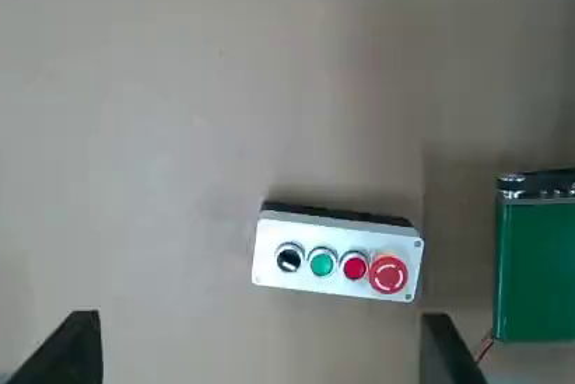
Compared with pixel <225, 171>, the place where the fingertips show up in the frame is lower.
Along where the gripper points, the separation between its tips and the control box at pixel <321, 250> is 38 centimetres.
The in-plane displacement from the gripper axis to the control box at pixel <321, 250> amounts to 3 centimetres to the right and 10 centimetres down.
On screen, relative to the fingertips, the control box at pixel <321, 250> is higher.
